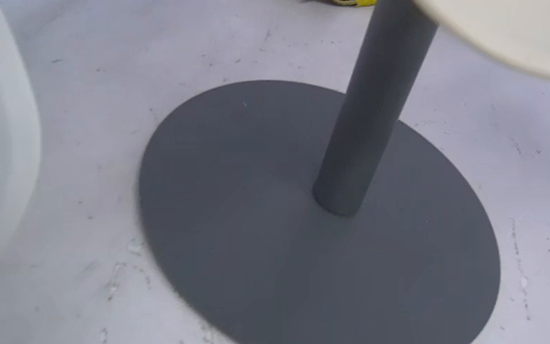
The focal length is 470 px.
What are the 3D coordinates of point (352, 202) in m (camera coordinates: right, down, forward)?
(0.029, 0.011, 0.171)

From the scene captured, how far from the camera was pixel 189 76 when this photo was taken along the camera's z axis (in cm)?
22.3

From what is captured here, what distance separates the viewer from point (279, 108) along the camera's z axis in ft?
0.705

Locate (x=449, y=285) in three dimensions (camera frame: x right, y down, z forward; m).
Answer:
(0.065, 0.039, 0.164)

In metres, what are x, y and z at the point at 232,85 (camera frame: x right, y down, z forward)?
(-0.017, -0.033, 0.219)

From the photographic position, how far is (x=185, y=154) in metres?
0.181

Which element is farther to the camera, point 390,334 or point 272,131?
point 272,131

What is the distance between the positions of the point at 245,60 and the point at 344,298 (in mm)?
132

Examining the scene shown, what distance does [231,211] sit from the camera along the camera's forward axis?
6.55 inches

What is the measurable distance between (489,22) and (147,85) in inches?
6.16

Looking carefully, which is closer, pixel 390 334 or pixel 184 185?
pixel 390 334

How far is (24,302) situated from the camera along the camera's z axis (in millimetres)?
131

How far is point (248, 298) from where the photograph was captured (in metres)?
0.142

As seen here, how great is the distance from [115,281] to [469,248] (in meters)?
0.130

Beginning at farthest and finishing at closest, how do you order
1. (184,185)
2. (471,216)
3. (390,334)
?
(471,216) > (184,185) > (390,334)

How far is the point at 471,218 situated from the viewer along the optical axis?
0.194 metres

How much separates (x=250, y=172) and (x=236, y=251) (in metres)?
0.037

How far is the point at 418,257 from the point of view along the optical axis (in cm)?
17.0

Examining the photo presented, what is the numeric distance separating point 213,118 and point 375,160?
0.072m

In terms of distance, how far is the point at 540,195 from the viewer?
0.738ft

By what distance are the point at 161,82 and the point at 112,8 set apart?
51 mm

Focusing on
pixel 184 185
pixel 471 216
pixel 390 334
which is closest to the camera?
pixel 390 334
